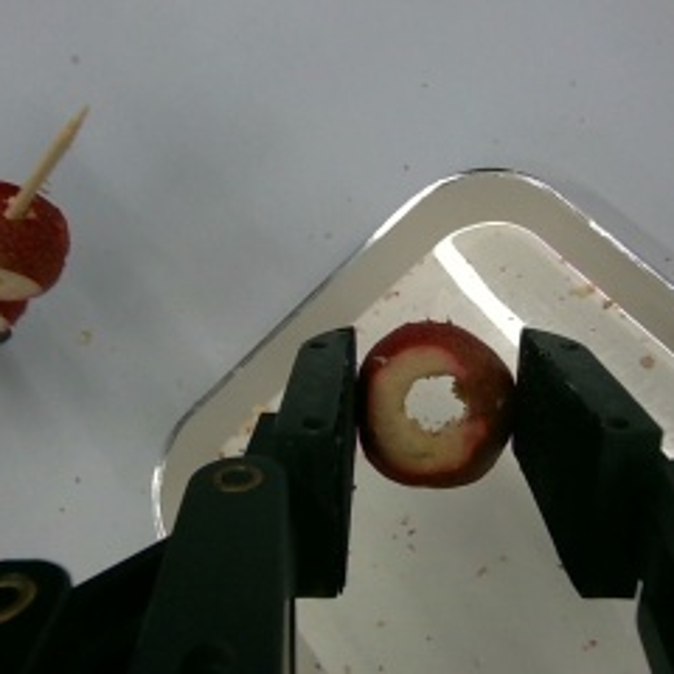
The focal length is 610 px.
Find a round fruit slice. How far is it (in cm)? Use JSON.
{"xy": [436, 447], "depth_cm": 8.4}
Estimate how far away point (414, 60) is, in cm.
21.7
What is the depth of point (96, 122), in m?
0.26
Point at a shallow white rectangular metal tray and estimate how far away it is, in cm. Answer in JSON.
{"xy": [498, 259], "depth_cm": 18.6}
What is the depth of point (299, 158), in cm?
22.0
